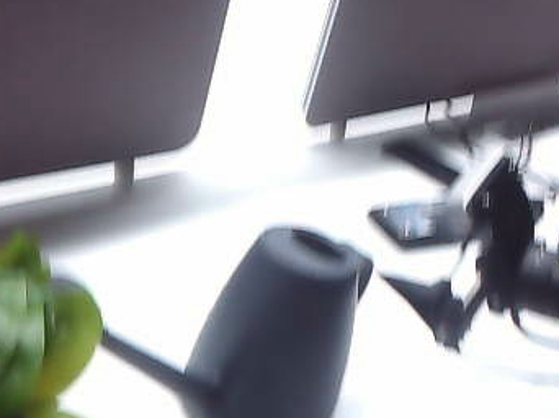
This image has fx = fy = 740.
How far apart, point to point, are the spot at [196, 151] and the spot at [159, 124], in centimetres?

About 13.9 cm.

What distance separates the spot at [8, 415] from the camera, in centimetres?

About 29.5 cm.

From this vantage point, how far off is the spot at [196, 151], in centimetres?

About 101.9 cm.

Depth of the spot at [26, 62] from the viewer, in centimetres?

About 71.7 cm.

